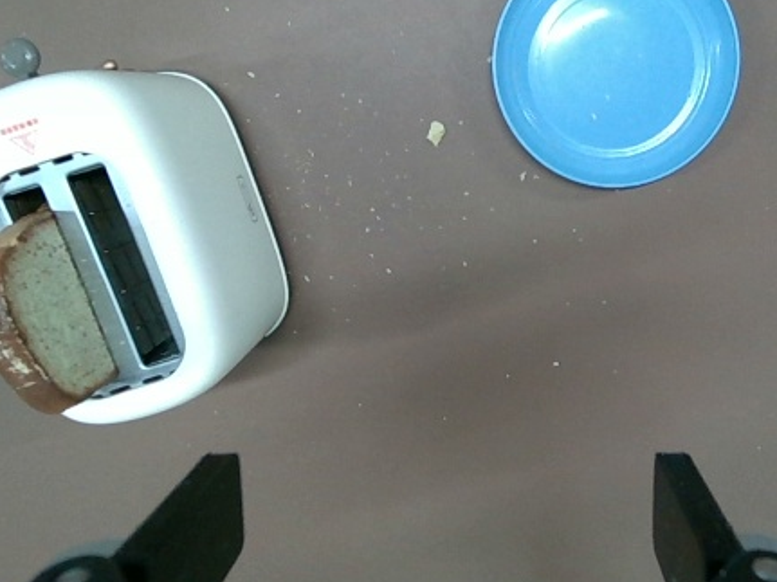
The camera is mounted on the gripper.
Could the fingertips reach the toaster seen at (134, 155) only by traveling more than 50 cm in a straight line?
No

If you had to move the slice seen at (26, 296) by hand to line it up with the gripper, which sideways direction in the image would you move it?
Right

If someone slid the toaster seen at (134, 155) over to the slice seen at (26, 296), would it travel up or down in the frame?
Down

